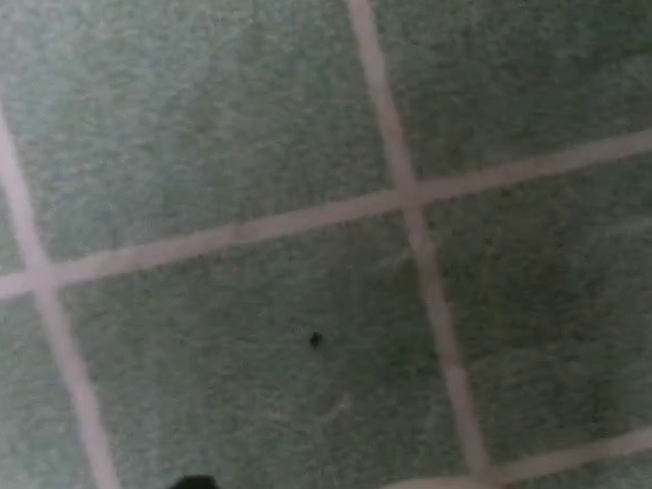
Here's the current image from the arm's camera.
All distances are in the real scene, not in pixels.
Question: How far are the spot at pixel <395, 324> and the spot at pixel <460, 259> from each other?
Answer: 1.2 cm

Question: Find the distance between the spot at pixel <395, 324> and the camera.
A) 89.3 cm
B) 24.4 cm
C) 46.7 cm
D) 12.7 cm
Answer: D

Question: How much distance separates the camera from the spot at pixel <88, 254>?
A) 7.3 cm
B) 12.6 cm
C) 4.2 cm
D) 2.4 cm
Answer: B

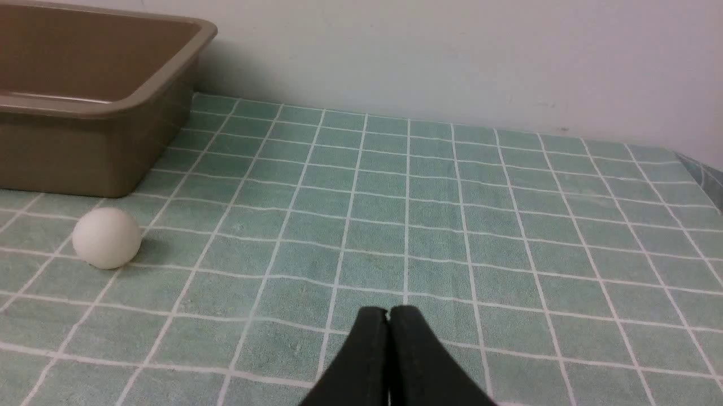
Question: How far are the spot at pixel <657, 288> and the spot at pixel <539, 34> from each other?
A) 6.5 cm
B) 28.1 cm
C) 13.5 cm
D) 3.1 cm
Answer: B

Question: Find the distance between the spot at pixel <431, 35> and the camera.
A) 16.9 cm
B) 36.2 cm
C) 53.0 cm
D) 24.7 cm
Answer: C

Question: How much distance separates the camera from the spot at pixel <131, 81>?
A) 53.2 cm
B) 26.4 cm
Answer: A

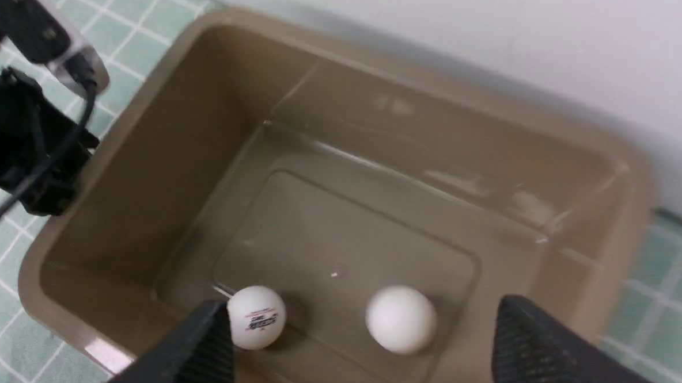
Question: How far are the spot at pixel <331, 107> and the spot at pixel <140, 71> from each other?
A) 21.6 cm
B) 10.6 cm
C) 5.2 cm
D) 2.6 cm
Answer: A

Question: Find the distance between the spot at pixel <331, 107> and the camera.
A) 168.0 cm
B) 78.1 cm
C) 36.4 cm
D) 16.9 cm
Answer: C

Question: How much distance separates the camera from the spot at pixel <657, 117>?
A) 13.0 cm
B) 26.6 cm
Answer: B

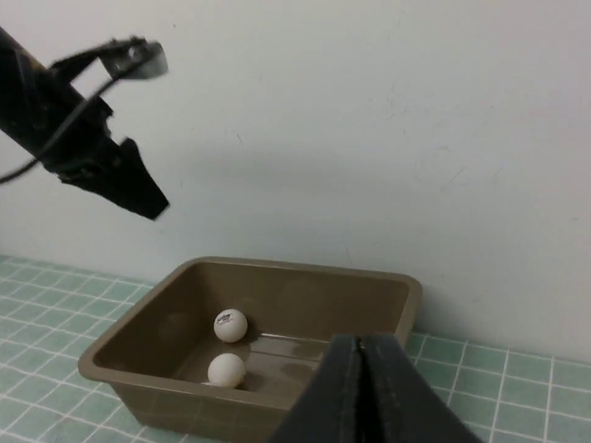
Question: How far are the spot at pixel <124, 212> and the spot at pixel <205, 63> from each other?
A) 15.8 cm
B) 27.9 cm
Answer: B

Question: Find the distance between the spot at pixel <471, 329> and the camera.
A) 119.7 cm
B) 64.8 cm
Answer: B

Question: How much distance separates the camera from the spot at pixel <205, 63>?
A) 36.0 cm
B) 20.9 cm
C) 107.1 cm
D) 62.1 cm
Answer: D

